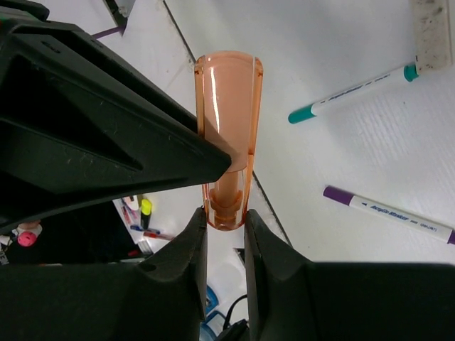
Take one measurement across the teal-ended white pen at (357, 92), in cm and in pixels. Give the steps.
True size ≈ 12.2 cm
Opposite edges: (287, 118), (416, 71)
Size in pixels = √((416 - 287)² + (118 - 71)²) = 137 px
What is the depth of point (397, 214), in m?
0.26
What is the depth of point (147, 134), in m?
0.10
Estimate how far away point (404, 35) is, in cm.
20.9
